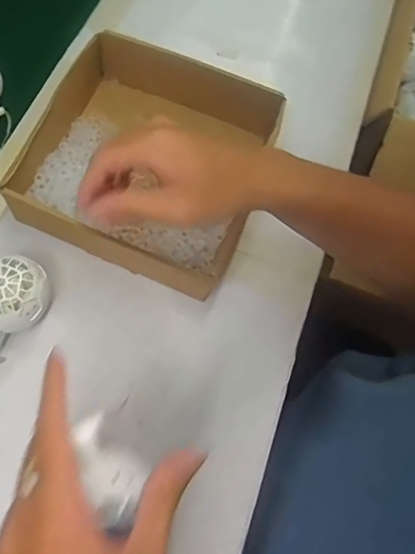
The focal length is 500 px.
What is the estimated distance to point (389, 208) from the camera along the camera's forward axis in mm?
398

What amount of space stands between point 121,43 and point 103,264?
217 mm

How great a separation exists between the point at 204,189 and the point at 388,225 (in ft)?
0.507

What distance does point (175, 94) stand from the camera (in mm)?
501

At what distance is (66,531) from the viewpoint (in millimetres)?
252

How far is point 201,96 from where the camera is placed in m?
0.494

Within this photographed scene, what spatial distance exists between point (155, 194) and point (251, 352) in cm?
22.7

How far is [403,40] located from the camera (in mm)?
567

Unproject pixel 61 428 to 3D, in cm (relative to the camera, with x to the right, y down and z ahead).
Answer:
(-7.8, 7.6, 27.6)

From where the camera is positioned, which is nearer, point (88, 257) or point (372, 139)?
point (88, 257)

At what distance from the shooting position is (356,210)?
1.268 feet

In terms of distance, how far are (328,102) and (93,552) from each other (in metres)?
0.490

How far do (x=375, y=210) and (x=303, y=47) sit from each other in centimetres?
27.3

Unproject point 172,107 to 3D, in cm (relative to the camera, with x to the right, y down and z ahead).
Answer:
(-3.7, -18.4, 51.1)

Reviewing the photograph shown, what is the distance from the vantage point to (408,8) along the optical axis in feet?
1.866

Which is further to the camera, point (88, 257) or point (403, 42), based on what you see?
point (403, 42)

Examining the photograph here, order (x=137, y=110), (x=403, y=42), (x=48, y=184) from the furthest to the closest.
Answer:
(x=403, y=42), (x=137, y=110), (x=48, y=184)

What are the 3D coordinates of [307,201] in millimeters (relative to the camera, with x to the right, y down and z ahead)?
(72, -58, 371)

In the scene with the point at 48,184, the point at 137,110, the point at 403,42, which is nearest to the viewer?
the point at 48,184

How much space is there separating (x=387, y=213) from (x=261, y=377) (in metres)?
0.195

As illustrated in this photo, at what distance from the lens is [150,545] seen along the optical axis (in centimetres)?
26.2

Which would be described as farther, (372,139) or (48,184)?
(372,139)

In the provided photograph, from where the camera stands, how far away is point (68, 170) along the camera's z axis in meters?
0.466
